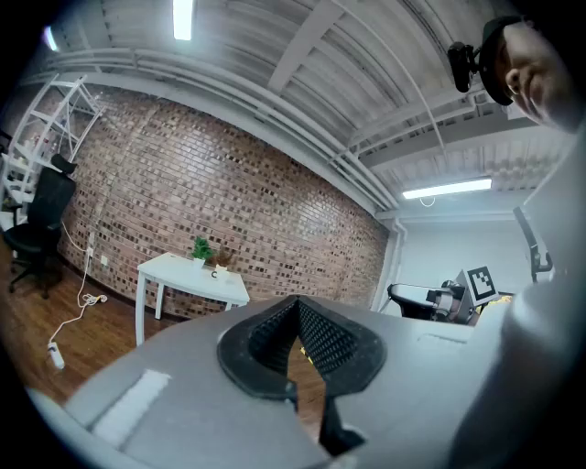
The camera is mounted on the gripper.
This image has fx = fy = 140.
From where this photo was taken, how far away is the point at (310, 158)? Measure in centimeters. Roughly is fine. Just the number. 190
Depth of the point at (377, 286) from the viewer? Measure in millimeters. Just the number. 2864
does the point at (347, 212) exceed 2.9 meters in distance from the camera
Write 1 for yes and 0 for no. 0
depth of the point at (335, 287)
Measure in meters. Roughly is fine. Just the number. 2.16
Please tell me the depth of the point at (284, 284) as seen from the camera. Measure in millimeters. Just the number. 1720
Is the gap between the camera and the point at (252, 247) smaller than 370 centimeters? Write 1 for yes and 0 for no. 1
